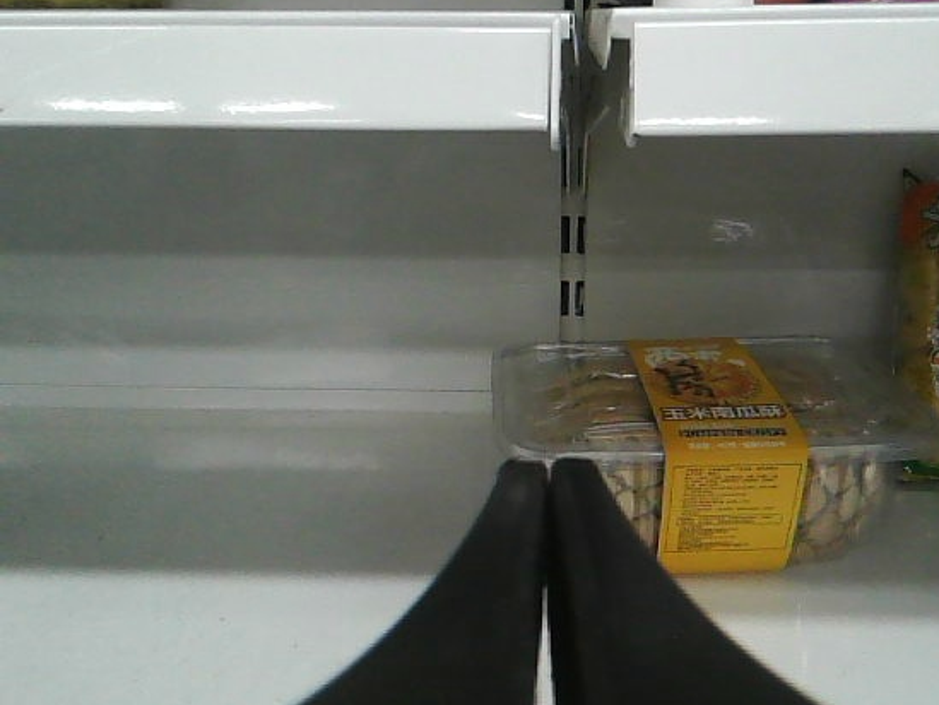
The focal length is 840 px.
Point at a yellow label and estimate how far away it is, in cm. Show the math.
Location: (736, 444)
Opposite edges: (666, 460), (806, 440)
Apparent size = √((806 − 666)² + (460 − 440)²) = 141 px
True size ≈ 7.2 cm
Depth = focal length × true size ÷ apparent size = 840 × 7.2 ÷ 141 = 42.9 cm
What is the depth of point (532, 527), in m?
0.10
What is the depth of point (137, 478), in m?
0.57
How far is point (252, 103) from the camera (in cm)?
23.4
